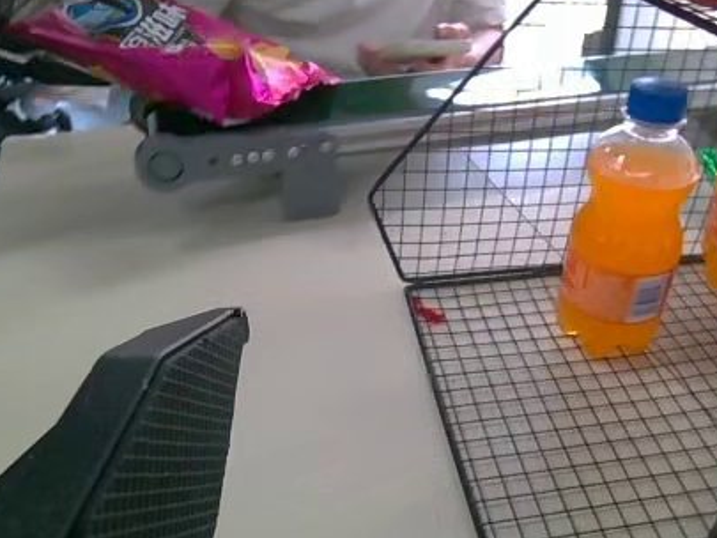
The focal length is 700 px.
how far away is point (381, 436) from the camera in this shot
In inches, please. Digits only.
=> 13.8
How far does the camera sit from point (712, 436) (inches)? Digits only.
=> 13.5
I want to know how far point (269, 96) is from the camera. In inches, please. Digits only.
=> 19.5
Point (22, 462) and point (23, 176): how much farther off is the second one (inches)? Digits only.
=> 21.8
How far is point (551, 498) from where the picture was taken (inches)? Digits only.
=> 12.5
